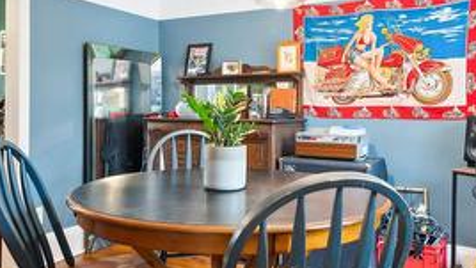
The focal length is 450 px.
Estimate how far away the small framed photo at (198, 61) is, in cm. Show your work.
Edge pixels: (198, 43), (198, 75)
Physical span ≈ 28.5 cm
Span in pixels = 75 − 43 = 32 px
Depth = focal length × physical span / span in pixels = 450 × 28.5 / 32 = 400.8 cm
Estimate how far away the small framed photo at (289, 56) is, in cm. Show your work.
Edge pixels: (288, 40), (288, 73)
Physical span ≈ 25.7 cm
Span in pixels = 73 − 40 = 33 px
Depth = focal length × physical span / span in pixels = 450 × 25.7 / 33 = 350.5 cm
